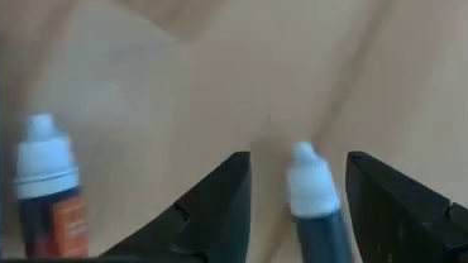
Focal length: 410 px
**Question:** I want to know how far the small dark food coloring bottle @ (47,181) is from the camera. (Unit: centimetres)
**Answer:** Close to 12.8 cm.

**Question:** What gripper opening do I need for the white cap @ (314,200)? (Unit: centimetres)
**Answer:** Maybe 1.6 cm.

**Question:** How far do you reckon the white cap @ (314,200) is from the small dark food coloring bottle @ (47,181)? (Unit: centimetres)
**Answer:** Straight line: 8.6 cm.

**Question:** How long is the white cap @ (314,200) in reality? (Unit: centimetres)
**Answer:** close to 2.8 cm

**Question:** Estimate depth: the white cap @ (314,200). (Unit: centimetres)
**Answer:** I'd estimate 13.9 cm.

